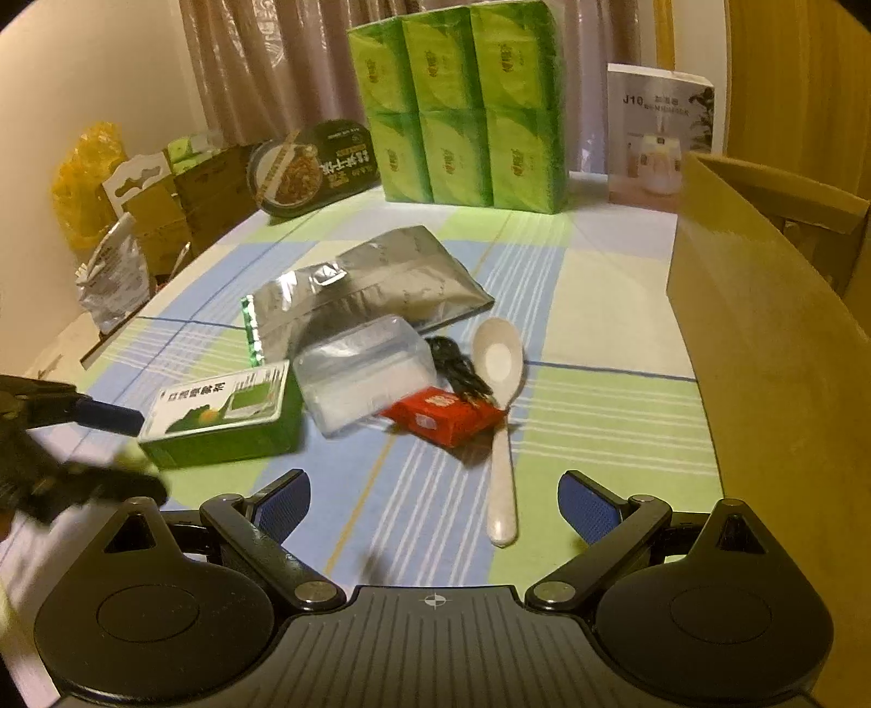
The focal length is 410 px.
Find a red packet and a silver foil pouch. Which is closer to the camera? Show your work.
Red packet: at (443, 417), depth ≈ 21.2 cm
Silver foil pouch: at (370, 284), depth ≈ 28.0 cm
Compare the depths: 21.2 < 28.0
Answer: red packet
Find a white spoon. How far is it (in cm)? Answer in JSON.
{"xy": [498, 359], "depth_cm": 26.2}
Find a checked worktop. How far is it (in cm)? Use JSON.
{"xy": [599, 294], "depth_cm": 31.3}
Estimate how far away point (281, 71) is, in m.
1.194
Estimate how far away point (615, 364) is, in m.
0.255
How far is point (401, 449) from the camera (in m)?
0.231
